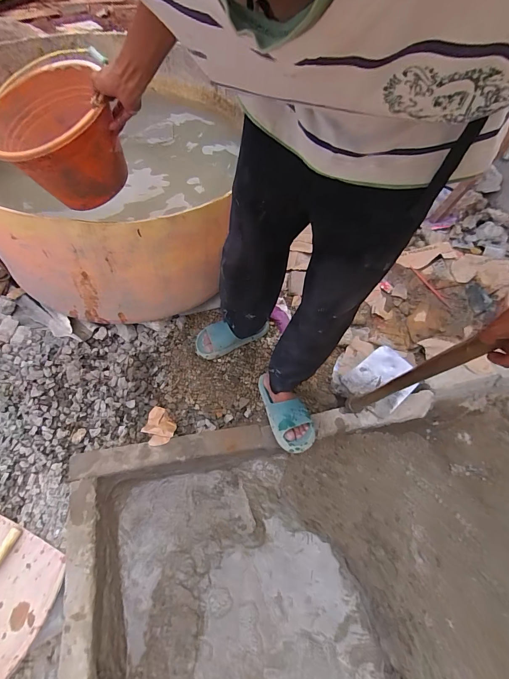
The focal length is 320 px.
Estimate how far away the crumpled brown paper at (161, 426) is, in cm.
107.5
